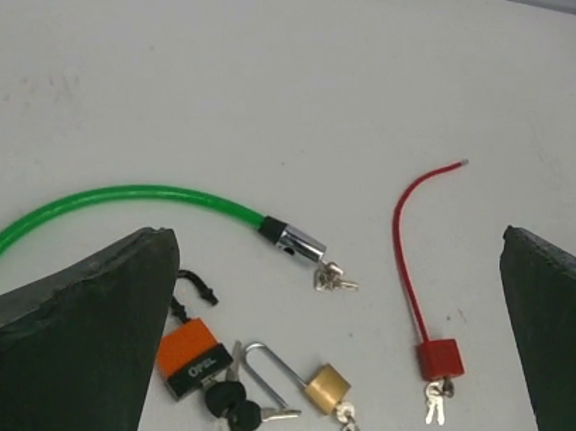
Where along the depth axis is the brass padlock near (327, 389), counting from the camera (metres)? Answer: 0.418 m
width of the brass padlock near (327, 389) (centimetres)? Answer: 2.8 cm
